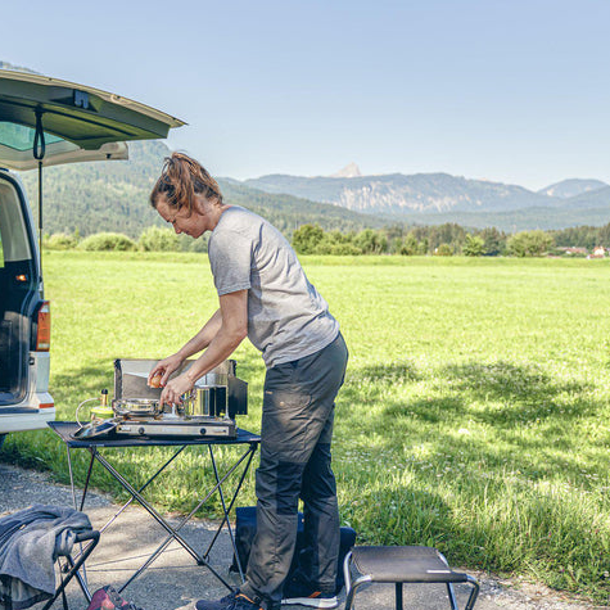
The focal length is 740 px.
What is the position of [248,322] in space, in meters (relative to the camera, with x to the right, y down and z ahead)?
(-0.25, 0.08, 3.31)

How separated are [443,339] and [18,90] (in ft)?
45.6

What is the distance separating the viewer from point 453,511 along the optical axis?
441 centimetres

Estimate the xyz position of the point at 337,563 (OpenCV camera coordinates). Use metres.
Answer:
(0.15, 1.21, 3.46)

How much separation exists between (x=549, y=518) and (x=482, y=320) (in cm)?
1775

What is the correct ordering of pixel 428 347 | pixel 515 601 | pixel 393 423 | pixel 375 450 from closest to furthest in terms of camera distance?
pixel 515 601 < pixel 375 450 < pixel 393 423 < pixel 428 347

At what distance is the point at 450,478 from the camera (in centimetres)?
557

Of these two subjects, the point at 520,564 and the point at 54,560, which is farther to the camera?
the point at 520,564

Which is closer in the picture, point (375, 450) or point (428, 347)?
point (375, 450)

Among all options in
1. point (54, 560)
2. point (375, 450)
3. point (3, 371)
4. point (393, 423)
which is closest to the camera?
point (54, 560)

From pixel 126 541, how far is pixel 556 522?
2447 millimetres

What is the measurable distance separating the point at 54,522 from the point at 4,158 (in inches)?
128

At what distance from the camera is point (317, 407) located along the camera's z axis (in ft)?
10.7

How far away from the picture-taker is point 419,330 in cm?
1856

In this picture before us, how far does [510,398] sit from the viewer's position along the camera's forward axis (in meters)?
9.89

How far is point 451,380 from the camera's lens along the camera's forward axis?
11181 mm

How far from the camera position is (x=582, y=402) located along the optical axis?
9.57m

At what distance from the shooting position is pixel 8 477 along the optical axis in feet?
17.8

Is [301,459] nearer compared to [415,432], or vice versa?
[301,459]

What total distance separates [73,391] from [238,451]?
3950mm

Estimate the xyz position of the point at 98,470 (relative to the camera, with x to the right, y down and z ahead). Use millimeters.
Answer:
(-1531, 1227, 5437)

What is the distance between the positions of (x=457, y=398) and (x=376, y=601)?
6.64 m

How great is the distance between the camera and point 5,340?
18.4 ft
